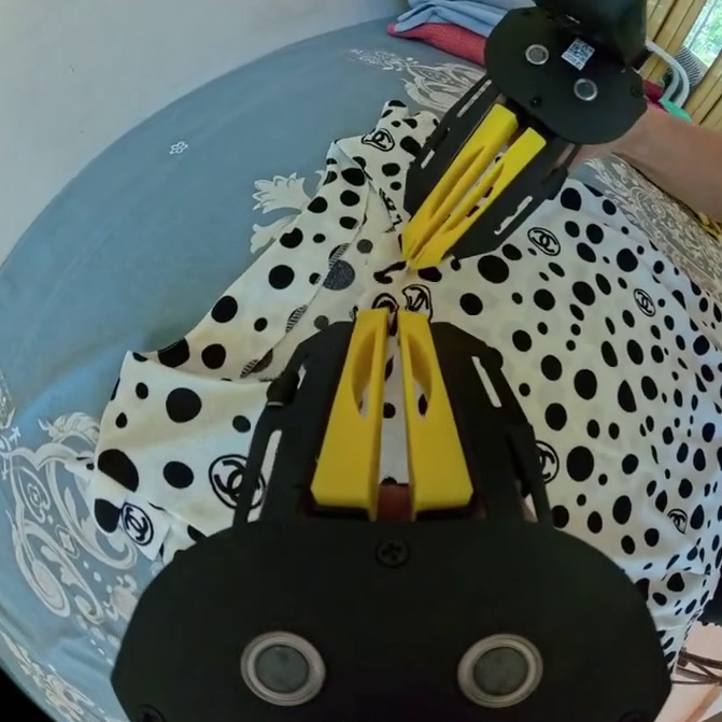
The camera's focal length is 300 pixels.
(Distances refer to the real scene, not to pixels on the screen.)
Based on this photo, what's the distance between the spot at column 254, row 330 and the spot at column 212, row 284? 0.060 metres
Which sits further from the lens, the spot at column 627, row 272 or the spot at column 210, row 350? the spot at column 627, row 272
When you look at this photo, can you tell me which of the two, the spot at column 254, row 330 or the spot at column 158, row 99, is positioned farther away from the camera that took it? the spot at column 158, row 99
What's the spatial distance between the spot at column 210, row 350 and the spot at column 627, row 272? 0.432 metres
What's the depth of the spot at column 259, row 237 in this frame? 0.245 metres
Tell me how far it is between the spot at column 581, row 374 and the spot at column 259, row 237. 0.309 metres
